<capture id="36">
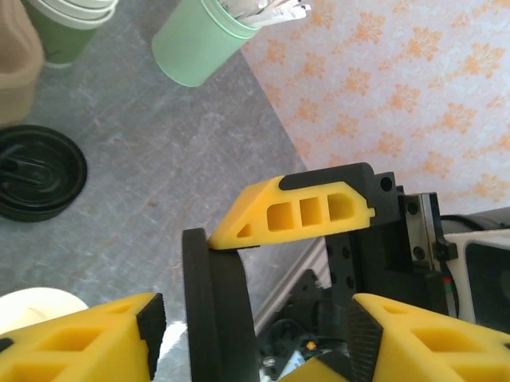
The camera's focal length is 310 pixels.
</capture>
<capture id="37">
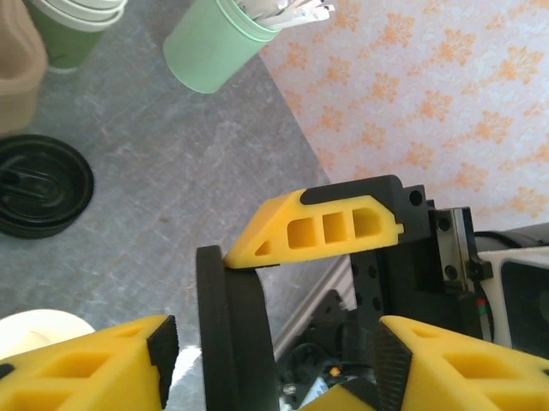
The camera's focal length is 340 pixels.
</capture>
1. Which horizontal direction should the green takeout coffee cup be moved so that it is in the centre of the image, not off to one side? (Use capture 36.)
right
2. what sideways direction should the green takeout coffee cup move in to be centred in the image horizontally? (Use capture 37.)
right
